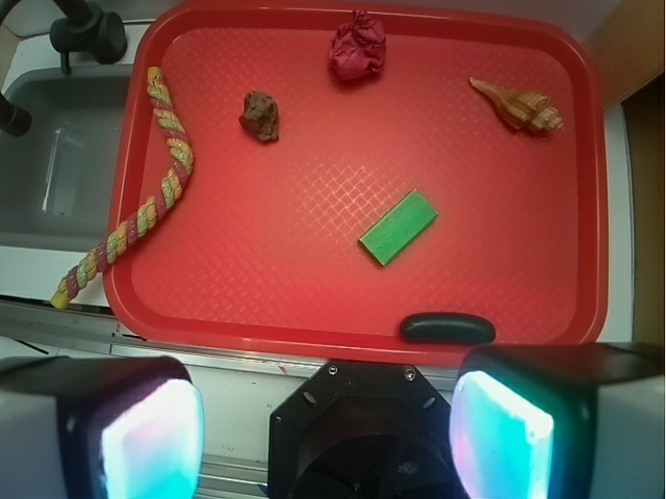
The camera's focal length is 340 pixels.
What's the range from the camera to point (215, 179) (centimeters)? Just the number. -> 30.1
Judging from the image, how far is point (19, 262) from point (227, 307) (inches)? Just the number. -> 8.8
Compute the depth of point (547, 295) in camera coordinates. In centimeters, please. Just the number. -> 29.0
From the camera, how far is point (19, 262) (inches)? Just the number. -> 12.5
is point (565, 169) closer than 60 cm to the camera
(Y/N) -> Y
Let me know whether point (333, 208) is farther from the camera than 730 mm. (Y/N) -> N
